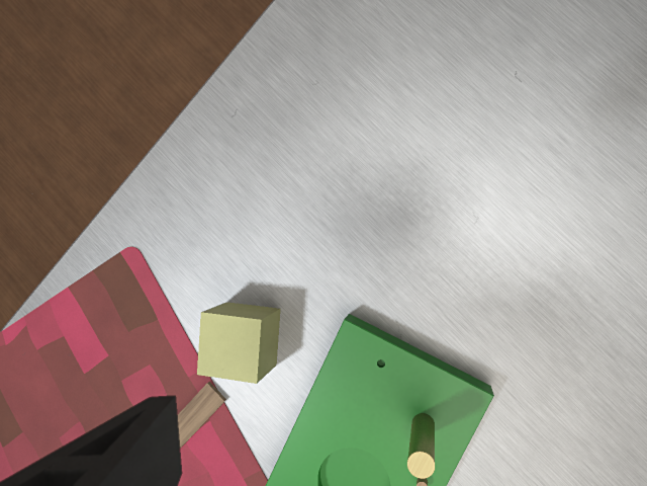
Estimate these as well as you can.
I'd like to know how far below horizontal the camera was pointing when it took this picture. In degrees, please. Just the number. 77
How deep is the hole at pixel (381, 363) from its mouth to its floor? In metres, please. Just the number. 0.004
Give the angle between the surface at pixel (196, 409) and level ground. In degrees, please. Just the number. 0
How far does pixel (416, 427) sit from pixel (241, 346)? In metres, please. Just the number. 0.108
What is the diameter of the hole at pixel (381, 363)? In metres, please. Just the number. 0.005
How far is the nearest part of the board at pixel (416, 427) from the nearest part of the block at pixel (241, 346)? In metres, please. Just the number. 0.028
